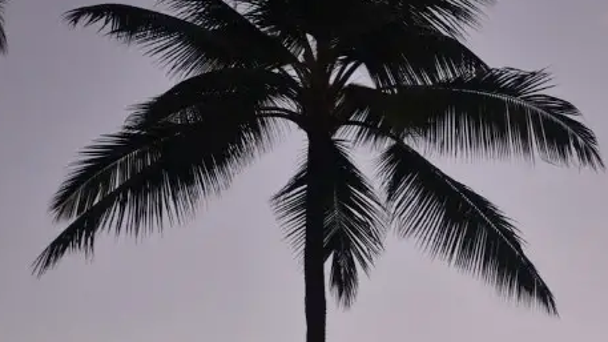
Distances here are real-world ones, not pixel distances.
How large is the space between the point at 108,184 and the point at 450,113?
4731 mm

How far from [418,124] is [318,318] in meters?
2.83

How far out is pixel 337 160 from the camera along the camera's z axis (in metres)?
17.2

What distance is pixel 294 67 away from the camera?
17.4m

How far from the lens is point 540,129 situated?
54.7ft

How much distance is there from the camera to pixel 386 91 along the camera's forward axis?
16.9 m

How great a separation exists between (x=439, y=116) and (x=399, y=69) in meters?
0.84

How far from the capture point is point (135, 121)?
55.5ft

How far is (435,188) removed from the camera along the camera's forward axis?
16898mm

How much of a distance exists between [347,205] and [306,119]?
145cm

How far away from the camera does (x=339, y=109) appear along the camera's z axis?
17.2 m

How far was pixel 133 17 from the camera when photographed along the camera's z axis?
17.3m

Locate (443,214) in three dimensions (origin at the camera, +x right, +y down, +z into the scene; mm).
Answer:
(1879, 589, 16825)

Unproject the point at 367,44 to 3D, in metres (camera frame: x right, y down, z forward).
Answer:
(0.86, -1.71, 16.87)

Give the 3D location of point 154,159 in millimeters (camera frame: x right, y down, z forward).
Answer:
(-2043, -166, 17295)

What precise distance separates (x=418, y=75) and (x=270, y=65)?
209 centimetres

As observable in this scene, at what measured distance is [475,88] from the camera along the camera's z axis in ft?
55.3

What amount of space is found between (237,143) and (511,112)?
3742mm
